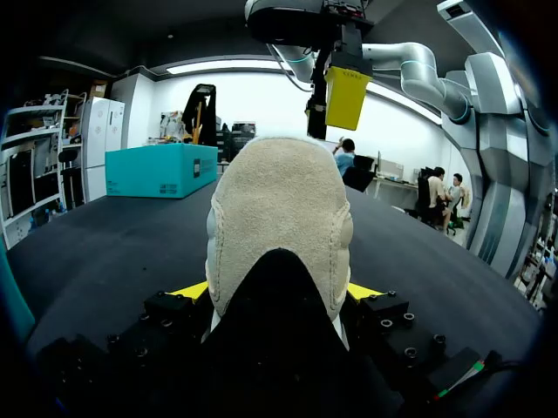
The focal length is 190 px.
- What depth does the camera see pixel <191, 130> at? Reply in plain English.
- From where the picture was taken, pixel <191, 130> is about 2.14 metres away.
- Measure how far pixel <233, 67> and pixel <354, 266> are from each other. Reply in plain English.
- The Euclidean distance from pixel <233, 67> to pixel <354, 266> measures 3.51 metres.
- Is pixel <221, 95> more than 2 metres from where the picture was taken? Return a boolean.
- True
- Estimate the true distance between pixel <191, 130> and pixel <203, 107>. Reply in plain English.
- The distance of pixel <191, 130> from pixel <203, 107> is about 0.36 metres.
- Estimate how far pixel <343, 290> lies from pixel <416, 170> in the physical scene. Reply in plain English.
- Pixel <416, 170> and pixel <343, 290> are 4.57 metres apart.
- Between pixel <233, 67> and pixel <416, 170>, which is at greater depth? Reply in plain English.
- Of pixel <233, 67> and pixel <416, 170>, the one farther from the camera is pixel <416, 170>.
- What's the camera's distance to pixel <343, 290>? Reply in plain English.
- Looking through the camera, pixel <343, 290> is about 0.08 metres away.
